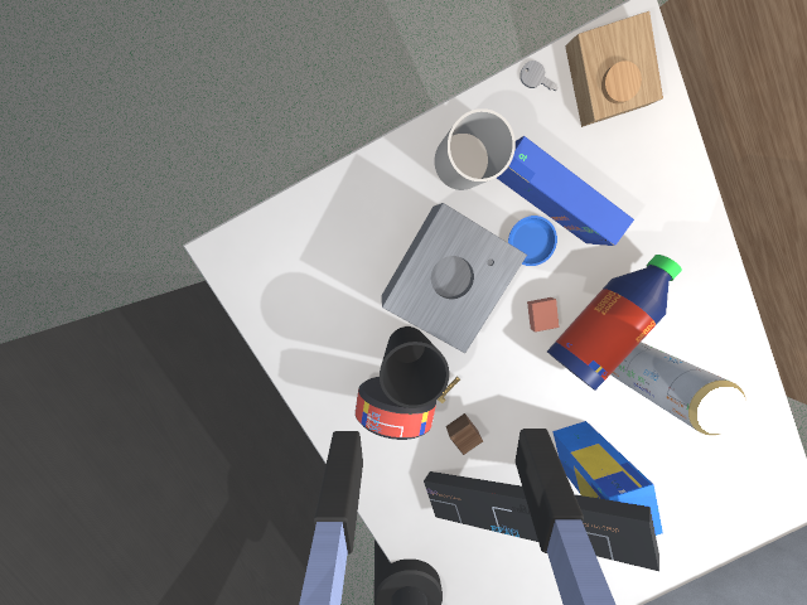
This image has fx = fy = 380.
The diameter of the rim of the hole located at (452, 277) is 4.2 cm.
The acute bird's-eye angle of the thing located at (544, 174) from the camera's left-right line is 33 degrees.
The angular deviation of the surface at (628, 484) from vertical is 1 degree.
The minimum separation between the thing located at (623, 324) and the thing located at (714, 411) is 0.8 cm.
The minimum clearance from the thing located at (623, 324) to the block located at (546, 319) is 0.7 cm.
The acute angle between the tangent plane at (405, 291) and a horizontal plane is 0 degrees.
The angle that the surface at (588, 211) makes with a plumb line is 90 degrees.
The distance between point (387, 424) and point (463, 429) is 11.2 cm.
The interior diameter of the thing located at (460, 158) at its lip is 5.5 cm.
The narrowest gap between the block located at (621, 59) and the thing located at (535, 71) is 1.8 cm.
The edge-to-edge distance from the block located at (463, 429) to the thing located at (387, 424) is 3.9 cm.
